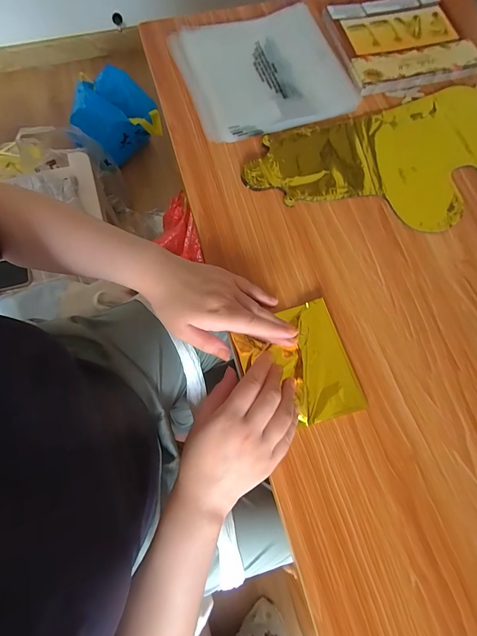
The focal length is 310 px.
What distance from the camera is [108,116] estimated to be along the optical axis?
44.01 inches

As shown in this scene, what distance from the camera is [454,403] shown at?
0.349 meters

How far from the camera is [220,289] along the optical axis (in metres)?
0.328

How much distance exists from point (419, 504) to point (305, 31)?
61.8cm

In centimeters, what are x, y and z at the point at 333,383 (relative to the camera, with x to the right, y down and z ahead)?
(10.1, 7.0, 34.2)

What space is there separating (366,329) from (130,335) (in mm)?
377

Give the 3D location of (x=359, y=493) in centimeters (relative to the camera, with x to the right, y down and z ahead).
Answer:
(11.8, 17.2, 31.7)

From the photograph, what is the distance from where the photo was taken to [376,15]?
1.580 ft

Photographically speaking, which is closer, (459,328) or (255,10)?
(459,328)

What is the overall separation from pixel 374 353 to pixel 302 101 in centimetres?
35.3

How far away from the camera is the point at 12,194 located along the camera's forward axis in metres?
0.340

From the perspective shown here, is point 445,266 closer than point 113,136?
Yes

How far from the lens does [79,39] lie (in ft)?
4.335

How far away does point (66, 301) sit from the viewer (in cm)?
63.6

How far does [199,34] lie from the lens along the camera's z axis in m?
0.463

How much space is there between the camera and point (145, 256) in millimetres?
326

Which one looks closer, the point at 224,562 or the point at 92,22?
the point at 224,562

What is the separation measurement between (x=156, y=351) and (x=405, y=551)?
42.2cm

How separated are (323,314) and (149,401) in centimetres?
32.7

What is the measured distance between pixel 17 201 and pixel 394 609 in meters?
0.552

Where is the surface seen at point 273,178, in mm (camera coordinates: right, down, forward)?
(44, -178, 403)

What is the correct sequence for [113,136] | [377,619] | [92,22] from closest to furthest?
[377,619] < [113,136] < [92,22]

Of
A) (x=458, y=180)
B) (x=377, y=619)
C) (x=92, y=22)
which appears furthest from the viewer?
(x=92, y=22)
